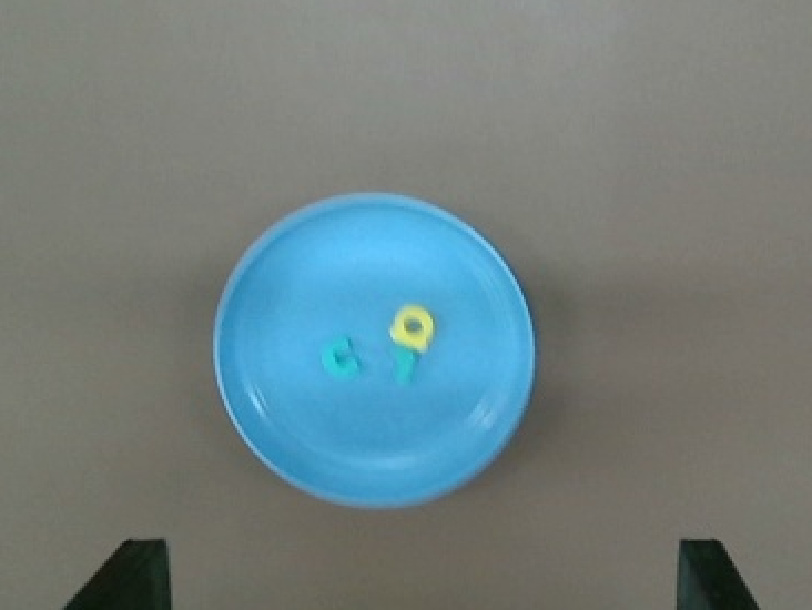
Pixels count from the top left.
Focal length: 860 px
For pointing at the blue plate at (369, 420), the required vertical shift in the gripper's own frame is down.
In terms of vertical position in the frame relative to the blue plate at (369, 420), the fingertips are further down.
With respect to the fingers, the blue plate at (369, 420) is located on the left.
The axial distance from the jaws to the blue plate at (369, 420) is 15.3 inches.
